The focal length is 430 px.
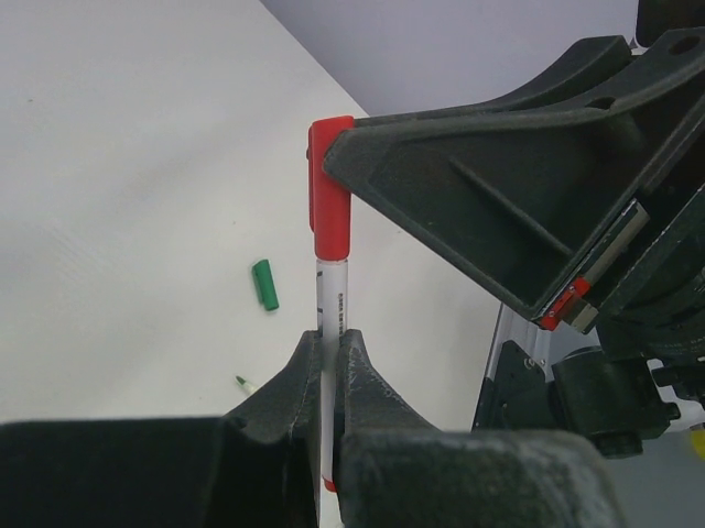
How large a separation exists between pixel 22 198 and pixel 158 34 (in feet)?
0.743

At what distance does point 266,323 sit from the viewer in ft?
1.100

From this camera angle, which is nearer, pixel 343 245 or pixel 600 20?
pixel 343 245

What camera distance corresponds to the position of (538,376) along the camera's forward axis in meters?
0.516

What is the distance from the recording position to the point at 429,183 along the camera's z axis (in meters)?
0.120

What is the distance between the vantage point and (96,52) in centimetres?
35.4

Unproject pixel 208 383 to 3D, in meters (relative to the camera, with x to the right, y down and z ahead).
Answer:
(-0.101, 0.078, 0.288)

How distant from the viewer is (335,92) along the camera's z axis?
552 millimetres

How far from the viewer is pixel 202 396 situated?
28.1 cm

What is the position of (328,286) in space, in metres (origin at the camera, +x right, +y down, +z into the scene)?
(-0.009, 0.006, 0.133)

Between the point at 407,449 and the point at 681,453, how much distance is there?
0.872 m

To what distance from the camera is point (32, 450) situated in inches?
1.28

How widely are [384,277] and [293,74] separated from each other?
273 mm

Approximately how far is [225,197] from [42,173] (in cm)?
12.9

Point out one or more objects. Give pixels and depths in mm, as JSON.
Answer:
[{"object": "green cap", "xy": [263, 285], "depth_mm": 341}, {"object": "red cap", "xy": [332, 193], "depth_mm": 121}, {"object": "silver-white pen", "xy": [332, 303], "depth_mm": 134}]

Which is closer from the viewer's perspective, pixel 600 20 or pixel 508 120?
pixel 508 120

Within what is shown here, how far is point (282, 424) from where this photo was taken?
7.6cm
